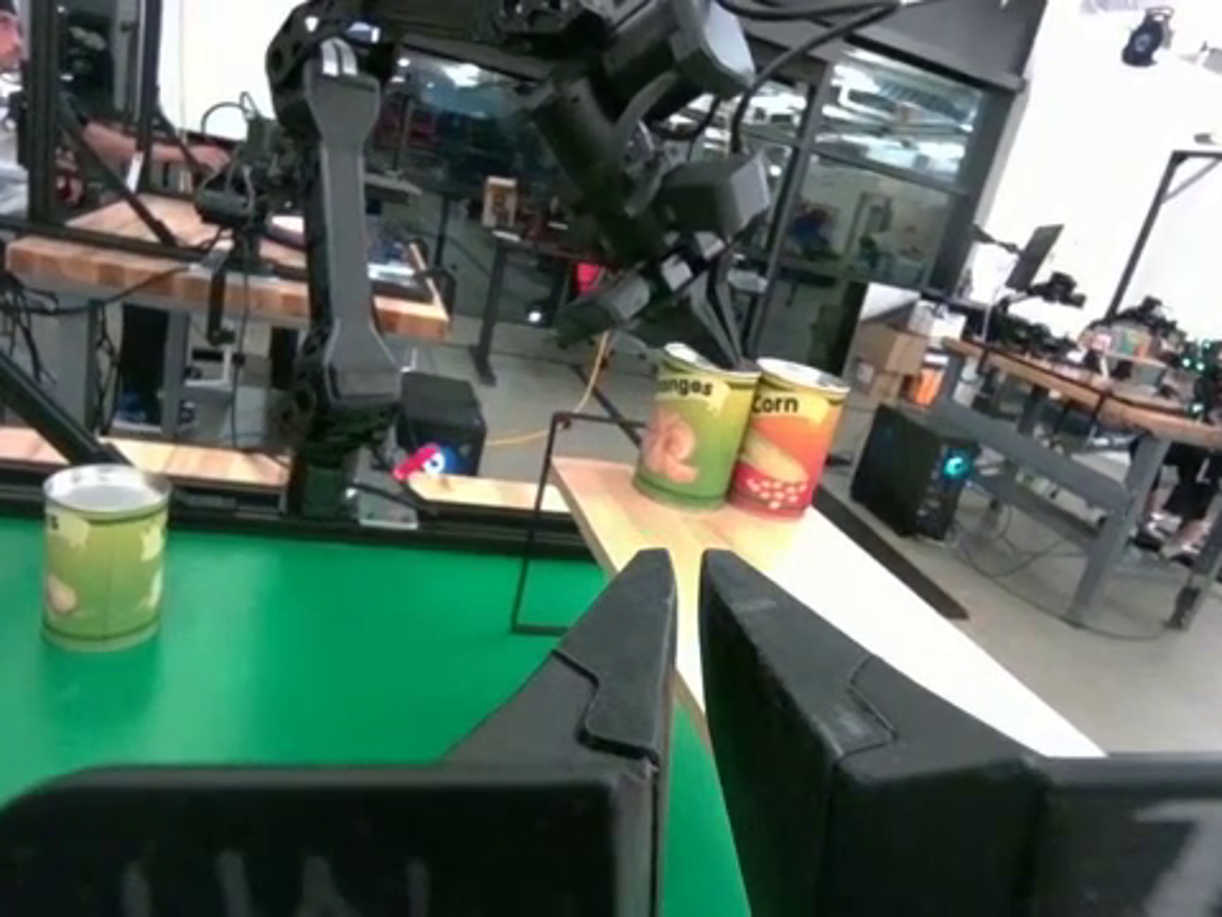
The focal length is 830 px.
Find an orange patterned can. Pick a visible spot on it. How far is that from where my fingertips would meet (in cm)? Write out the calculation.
Where the fingertips would meet: at (702, 593), depth ~ 10.9 cm
Orange patterned can: at (800, 396), depth ~ 56.0 cm
Forward = object depth - fingertip depth = 56.0 - 10.9 = 45.1 cm
Right of the fingertips ~ 11.0 cm
Down from the fingertips ~ -5.6 cm
Distance = sqrt(forward**2 + right**2 + down**2) = sqrt(45.1**2 + 11.0**2 + (-5.6)**2) = 46.8 cm
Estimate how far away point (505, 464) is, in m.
3.222
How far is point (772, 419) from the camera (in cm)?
57.0
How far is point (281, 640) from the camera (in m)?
0.568
